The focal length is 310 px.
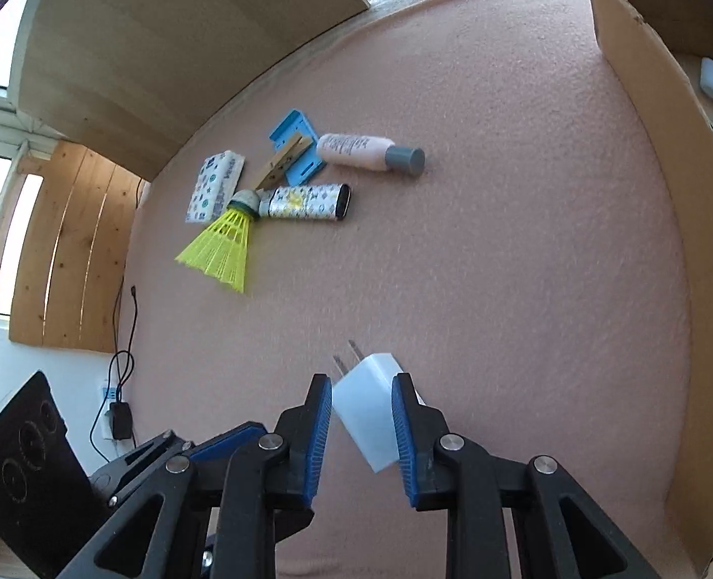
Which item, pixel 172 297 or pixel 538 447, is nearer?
pixel 538 447

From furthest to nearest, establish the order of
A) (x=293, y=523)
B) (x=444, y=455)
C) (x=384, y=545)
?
(x=384, y=545), (x=293, y=523), (x=444, y=455)

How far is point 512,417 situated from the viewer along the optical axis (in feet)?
0.37

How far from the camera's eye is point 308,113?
230mm

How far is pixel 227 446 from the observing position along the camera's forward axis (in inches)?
5.48

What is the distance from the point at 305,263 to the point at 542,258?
0.14 m

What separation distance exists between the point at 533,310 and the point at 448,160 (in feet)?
0.29

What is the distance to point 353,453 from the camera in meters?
0.15

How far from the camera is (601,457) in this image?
84 millimetres

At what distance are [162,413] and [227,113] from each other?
406 millimetres

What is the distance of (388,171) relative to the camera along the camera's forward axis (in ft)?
0.56

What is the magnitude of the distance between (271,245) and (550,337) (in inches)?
7.48

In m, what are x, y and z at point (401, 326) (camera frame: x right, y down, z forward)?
(0.022, 0.018, 0.152)

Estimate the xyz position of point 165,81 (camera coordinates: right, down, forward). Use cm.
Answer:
(-26.7, -29.6, 30.0)

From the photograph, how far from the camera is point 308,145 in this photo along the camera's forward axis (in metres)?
0.21

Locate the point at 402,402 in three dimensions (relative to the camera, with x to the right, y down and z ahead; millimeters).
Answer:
(15, 38, 97)

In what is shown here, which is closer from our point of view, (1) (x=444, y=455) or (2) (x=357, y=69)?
(1) (x=444, y=455)

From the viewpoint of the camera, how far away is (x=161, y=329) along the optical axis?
0.34 meters

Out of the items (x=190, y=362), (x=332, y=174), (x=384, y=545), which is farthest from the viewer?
(x=190, y=362)

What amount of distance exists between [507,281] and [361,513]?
0.15 meters

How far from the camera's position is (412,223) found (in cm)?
15.8

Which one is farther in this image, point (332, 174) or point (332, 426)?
point (332, 174)

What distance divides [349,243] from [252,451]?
0.13 metres
